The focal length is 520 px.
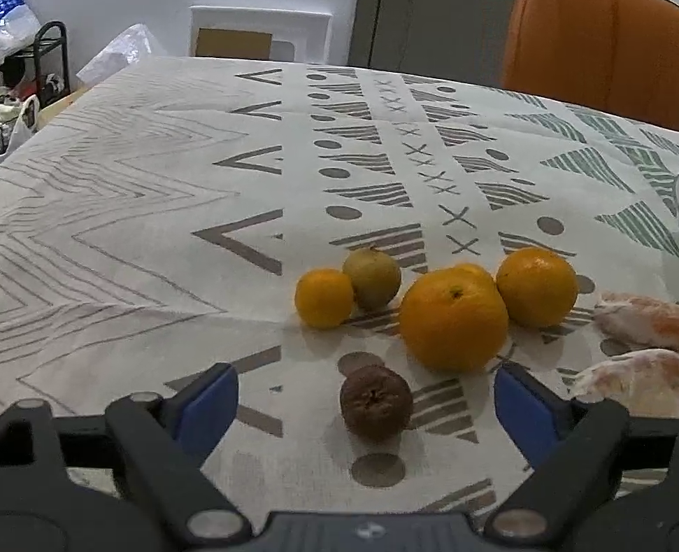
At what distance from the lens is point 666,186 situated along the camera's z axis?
0.367 m

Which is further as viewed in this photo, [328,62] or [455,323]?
[328,62]

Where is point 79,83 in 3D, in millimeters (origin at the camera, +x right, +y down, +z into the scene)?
(-915, -652, 1560)

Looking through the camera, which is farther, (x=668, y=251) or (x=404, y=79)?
(x=404, y=79)

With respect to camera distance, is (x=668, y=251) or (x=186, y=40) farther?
(x=186, y=40)

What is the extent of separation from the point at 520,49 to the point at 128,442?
0.698 m

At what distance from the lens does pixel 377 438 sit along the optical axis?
0.173 meters

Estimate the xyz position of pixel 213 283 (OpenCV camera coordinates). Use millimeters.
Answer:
(-55, 4, 223)

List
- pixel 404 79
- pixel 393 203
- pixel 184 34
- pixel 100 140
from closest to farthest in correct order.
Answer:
1. pixel 393 203
2. pixel 100 140
3. pixel 404 79
4. pixel 184 34

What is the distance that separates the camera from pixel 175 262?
0.229 meters

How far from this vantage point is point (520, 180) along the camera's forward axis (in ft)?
1.076

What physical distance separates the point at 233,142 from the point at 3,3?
1.630m

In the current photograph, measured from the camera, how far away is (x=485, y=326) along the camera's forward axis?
0.188m

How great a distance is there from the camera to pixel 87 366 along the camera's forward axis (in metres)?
0.180

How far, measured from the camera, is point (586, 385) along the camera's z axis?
18.4cm

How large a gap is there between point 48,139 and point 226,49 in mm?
1366

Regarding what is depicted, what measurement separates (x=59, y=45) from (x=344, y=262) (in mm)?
1731

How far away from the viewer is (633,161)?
1.289 ft

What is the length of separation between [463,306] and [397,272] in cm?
4.3

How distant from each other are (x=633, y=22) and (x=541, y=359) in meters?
0.777

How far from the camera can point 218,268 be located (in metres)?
0.230

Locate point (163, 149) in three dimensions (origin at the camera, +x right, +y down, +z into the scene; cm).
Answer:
(-11.4, -8.0, 31.4)

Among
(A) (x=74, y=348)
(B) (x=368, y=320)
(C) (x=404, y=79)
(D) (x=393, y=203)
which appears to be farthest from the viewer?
(C) (x=404, y=79)
